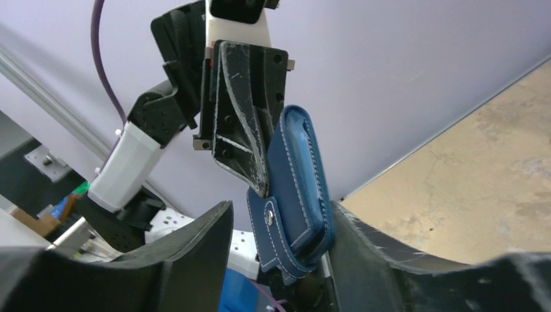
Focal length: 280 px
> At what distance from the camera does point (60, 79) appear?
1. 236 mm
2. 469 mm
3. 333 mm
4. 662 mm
4
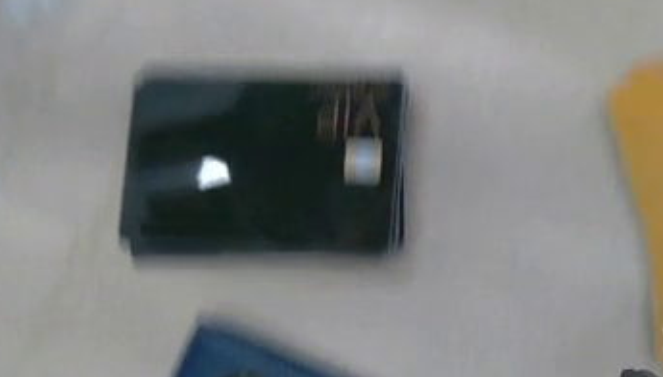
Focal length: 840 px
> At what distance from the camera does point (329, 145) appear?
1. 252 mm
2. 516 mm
1
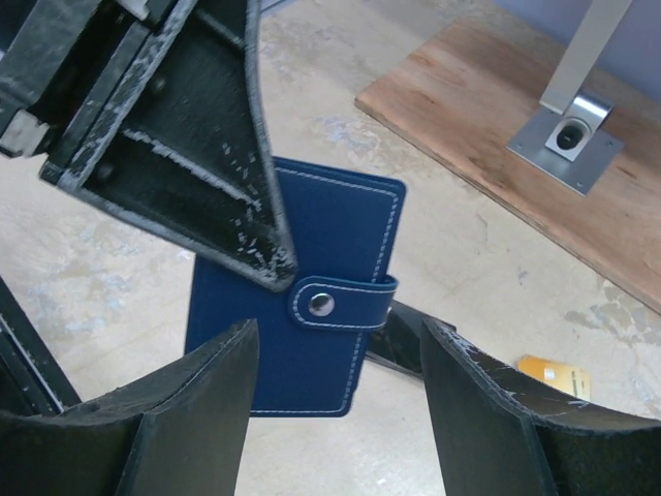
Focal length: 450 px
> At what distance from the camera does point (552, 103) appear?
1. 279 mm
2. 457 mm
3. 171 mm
2
